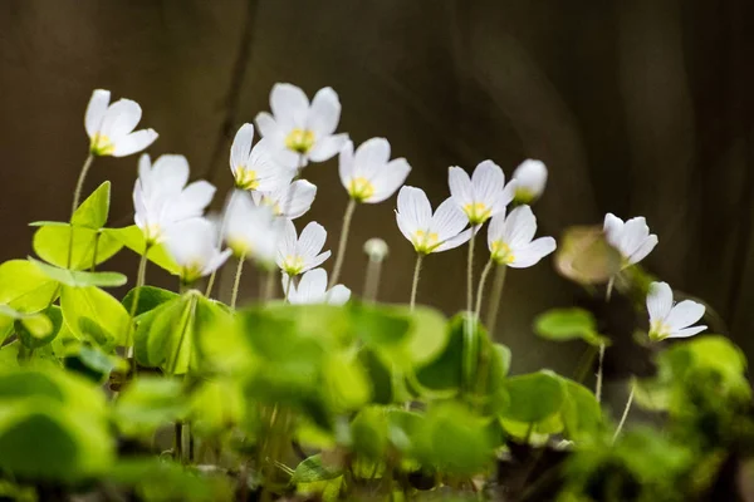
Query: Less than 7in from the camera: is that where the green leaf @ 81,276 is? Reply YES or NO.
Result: NO.
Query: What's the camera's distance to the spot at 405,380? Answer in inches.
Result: 10.9in.
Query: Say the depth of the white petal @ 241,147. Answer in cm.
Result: 31.5cm.
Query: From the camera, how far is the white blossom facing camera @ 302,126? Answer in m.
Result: 0.276m.
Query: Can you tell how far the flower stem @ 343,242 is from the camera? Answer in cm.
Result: 28.3cm.
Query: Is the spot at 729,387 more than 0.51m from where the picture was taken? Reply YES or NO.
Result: NO.
